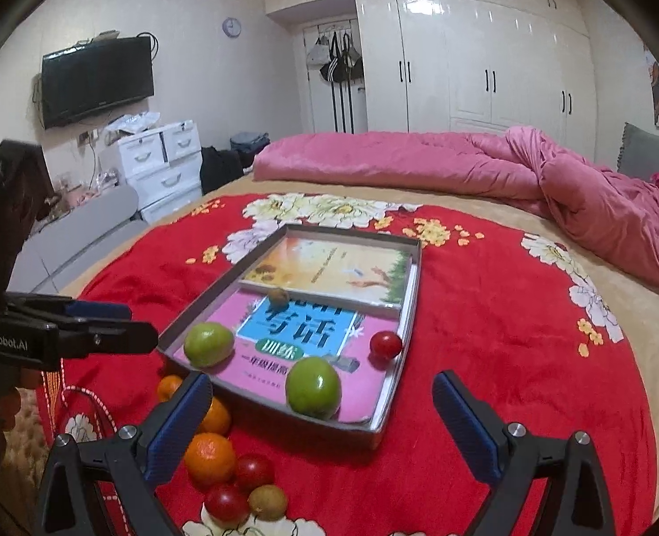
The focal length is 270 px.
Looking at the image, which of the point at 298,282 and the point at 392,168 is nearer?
the point at 298,282

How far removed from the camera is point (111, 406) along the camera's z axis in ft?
0.608

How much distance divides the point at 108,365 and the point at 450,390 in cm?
35.0

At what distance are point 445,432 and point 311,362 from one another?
0.395 feet

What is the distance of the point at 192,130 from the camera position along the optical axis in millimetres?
1360

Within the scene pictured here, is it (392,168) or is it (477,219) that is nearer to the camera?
(477,219)

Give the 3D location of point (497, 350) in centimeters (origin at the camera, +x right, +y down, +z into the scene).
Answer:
(17.1, 7.9, 22.8)

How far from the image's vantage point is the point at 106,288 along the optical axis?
358mm

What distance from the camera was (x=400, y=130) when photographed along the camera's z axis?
2350 mm

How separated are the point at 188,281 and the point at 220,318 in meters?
0.115

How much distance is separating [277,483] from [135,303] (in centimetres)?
35.3

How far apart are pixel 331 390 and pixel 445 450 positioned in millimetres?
100

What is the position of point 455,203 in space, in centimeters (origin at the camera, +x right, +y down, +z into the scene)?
(31.8, -17.0, 62.3)

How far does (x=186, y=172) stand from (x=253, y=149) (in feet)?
2.646

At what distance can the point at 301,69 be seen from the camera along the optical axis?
2.809 metres

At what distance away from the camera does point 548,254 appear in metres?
0.355

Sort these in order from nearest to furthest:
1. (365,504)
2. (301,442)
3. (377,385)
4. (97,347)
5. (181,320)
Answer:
(97,347) < (365,504) < (301,442) < (377,385) < (181,320)

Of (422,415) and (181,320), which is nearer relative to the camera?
(422,415)

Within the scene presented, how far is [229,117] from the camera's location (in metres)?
2.076

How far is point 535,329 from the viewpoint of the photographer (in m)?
0.235

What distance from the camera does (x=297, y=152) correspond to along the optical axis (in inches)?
33.50

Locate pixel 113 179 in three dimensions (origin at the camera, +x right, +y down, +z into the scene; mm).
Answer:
(-1134, -507, 1049)

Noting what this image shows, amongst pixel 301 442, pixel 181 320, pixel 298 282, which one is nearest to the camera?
pixel 301 442
